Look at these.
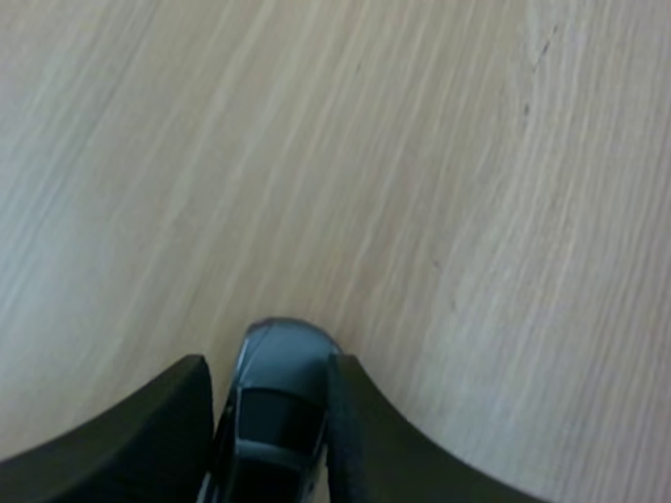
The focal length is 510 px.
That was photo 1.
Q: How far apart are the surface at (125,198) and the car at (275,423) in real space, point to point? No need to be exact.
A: 0.07 m
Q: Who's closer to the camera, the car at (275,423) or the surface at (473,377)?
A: The car at (275,423)
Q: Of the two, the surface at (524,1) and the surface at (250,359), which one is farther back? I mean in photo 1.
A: The surface at (524,1)
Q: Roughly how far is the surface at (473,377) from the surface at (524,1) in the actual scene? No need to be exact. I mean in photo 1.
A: 0.12 m
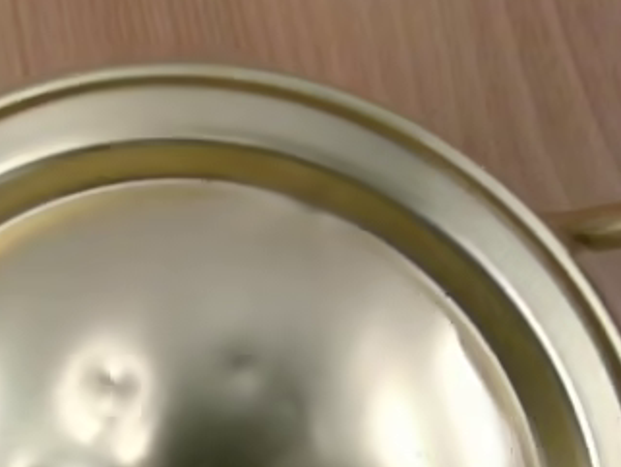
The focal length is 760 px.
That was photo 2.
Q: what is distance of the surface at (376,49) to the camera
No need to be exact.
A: 0.20 m
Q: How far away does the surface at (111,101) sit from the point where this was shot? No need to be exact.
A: 0.14 m
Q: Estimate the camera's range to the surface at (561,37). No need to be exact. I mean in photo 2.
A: 0.20 m
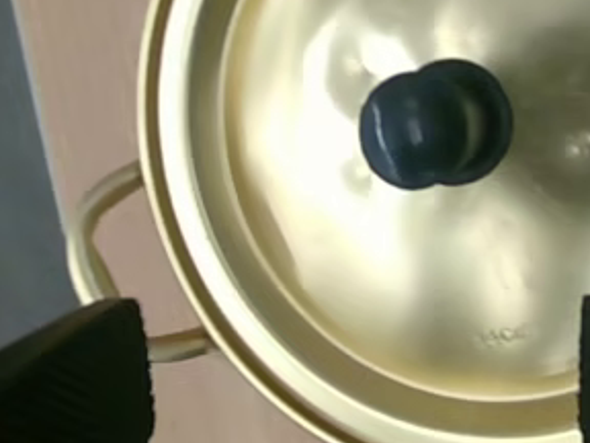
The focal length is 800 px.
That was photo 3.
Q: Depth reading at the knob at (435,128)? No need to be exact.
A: 0.15 m
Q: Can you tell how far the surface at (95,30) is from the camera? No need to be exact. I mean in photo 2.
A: 0.20 m
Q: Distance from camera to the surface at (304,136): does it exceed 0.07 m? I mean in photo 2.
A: Yes
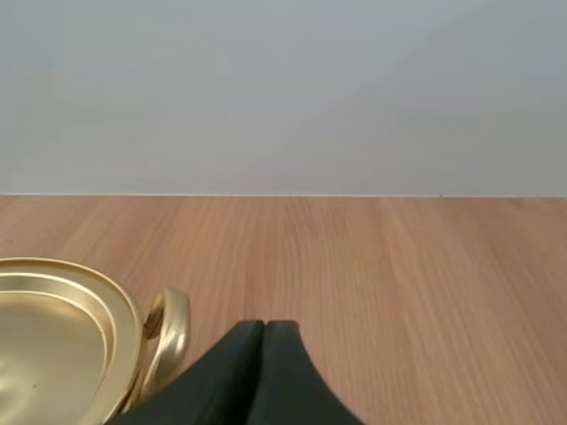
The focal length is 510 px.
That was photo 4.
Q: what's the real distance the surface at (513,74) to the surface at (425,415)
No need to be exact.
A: 0.31 m
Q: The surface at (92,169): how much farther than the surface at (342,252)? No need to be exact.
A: 0.09 m
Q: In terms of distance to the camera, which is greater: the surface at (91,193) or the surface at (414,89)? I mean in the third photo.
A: The surface at (91,193)
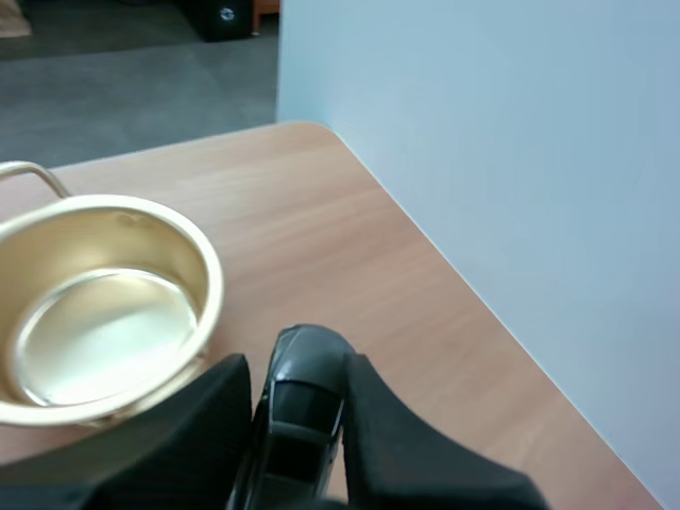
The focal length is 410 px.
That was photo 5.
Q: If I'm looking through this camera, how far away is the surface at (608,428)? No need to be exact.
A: 0.32 m
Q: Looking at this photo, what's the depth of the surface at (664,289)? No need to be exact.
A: 0.25 m
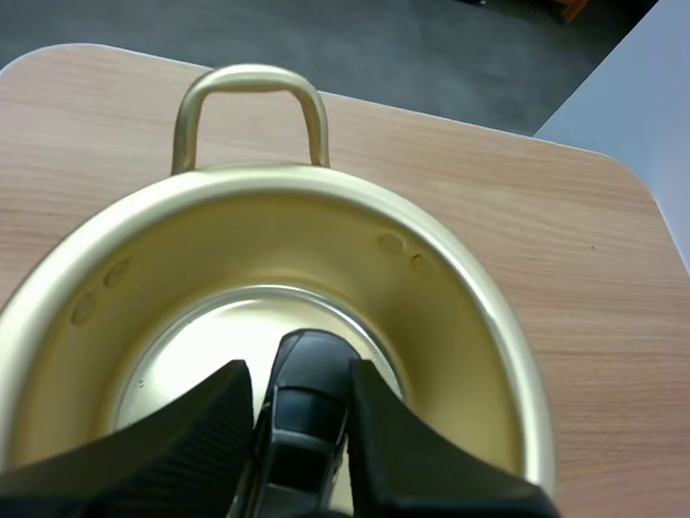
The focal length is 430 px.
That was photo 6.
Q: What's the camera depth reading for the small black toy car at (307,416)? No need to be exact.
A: 0.11 m
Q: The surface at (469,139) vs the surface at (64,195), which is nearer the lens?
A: The surface at (64,195)
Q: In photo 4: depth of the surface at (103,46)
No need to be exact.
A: 0.44 m
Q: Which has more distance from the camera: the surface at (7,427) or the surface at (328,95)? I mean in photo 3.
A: The surface at (328,95)
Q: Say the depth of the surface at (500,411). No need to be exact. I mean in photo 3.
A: 0.18 m
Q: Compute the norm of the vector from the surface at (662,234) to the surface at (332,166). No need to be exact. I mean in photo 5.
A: 0.31 m
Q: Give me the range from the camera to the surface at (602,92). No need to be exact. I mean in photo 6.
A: 0.40 m
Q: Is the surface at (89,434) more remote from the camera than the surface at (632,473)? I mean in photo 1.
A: No
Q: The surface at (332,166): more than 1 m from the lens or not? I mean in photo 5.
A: No
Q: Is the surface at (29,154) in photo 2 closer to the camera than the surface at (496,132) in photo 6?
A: Yes
